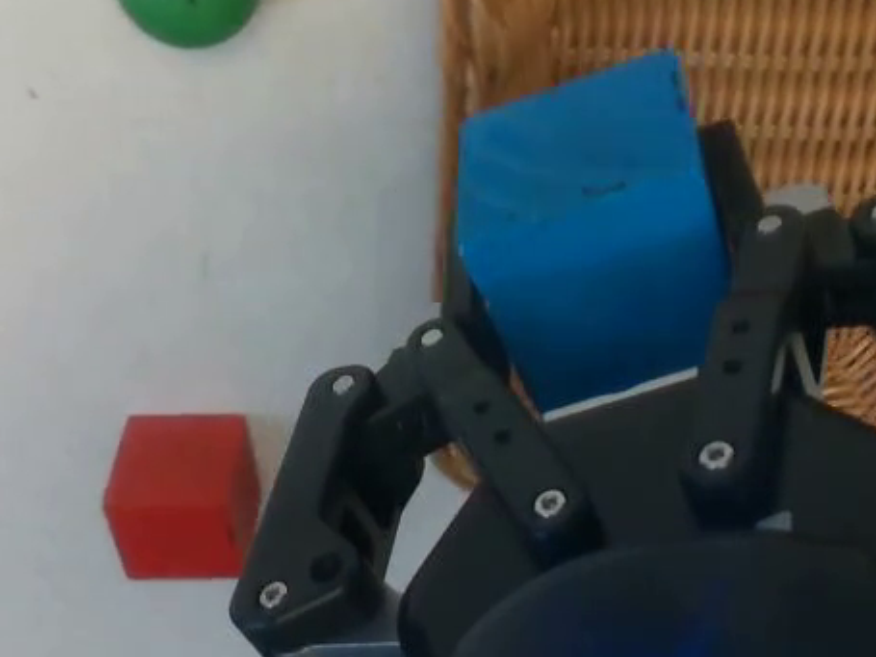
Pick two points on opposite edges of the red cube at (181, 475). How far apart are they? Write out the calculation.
True span ≈ 6.7 cm
Opposite edges: (181, 417), (181, 578)
Span in the image = 578 − 417 = 161 px
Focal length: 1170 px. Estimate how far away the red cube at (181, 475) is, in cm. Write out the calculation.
Depth = focal length × true span / span in the image = 1170 × 6.7 / 161 = 48.7 cm
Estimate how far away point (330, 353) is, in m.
0.469
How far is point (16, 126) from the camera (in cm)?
40.3
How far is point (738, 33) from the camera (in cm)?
36.3
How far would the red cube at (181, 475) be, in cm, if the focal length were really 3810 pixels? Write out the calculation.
Depth = focal length × true span / span in the image = 3810 × 6.7 / 161 = 158.6 cm
